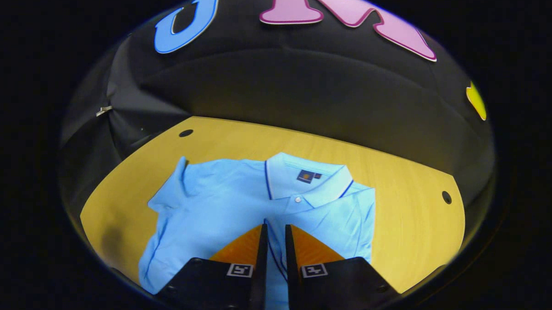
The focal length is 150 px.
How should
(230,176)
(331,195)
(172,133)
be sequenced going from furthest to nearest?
(172,133), (230,176), (331,195)

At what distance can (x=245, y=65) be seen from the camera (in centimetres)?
28.3

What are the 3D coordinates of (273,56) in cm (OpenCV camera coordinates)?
(-0.6, -23.9, 24.7)

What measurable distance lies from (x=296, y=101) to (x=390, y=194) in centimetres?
31.8

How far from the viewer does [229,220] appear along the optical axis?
195mm

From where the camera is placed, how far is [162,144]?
40.8cm

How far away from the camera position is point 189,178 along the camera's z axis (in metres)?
0.267

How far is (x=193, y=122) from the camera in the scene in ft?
1.687

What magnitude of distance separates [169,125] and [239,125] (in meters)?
0.385

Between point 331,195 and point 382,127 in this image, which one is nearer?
point 331,195

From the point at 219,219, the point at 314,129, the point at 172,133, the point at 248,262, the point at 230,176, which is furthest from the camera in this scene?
the point at 172,133

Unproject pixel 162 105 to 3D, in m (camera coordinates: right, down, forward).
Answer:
(-0.501, -0.259, 0.469)

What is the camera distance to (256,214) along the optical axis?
0.669 feet

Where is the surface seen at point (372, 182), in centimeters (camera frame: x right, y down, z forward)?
(20.0, 6.3, 25.0)

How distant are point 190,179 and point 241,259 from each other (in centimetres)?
24.6

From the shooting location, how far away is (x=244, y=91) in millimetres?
358

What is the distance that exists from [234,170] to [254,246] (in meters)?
0.208

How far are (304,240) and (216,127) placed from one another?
46.5 centimetres

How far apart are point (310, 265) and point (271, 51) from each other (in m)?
0.368

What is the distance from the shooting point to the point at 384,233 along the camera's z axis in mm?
157

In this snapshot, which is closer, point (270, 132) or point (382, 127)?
point (382, 127)

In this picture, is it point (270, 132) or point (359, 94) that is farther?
point (270, 132)

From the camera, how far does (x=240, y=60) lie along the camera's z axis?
10.73 inches
